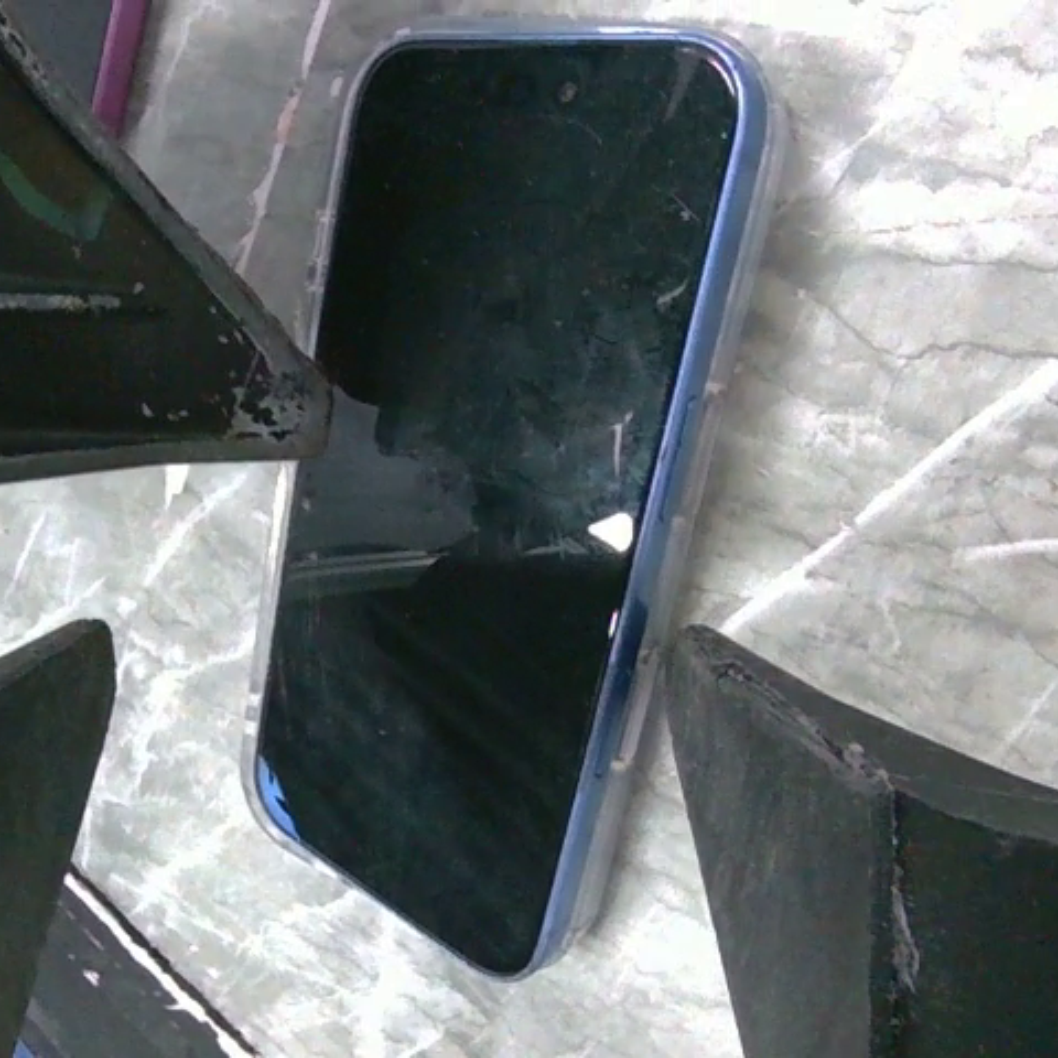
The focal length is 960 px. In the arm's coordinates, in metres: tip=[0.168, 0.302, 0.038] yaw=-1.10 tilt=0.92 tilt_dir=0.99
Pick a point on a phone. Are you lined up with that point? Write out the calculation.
Phone: pixel (556, 166)
Where the gripper would land if it went straight down: (441, 628)
Offset right in the picture ≈ 0.021 m
Offset up in the picture ≈ 0.072 m
Picture right, in the arm's axes = (cos(yaw), sin(yaw)) = (cos(-1.10), sin(-1.10)) = (0.454, -0.891)
Picture up, in the arm's axes = (-sin(yaw), cos(yaw)) = (0.891, 0.454)
Move = offset right · picture right + offset up · picture up = 0.021 · (0.454, -0.891) + 0.072 · (0.891, 0.454) = (0.074, 0.014) m
Goal = tip + move = (0.168, 0.302) + (0.074, 0.014) = (0.242, 0.316) m
Distance to move = √(0.074² + 0.014²) = 0.075 m
Lined up (within 0.02 m)? 0.075 ≥ 0.02, so no
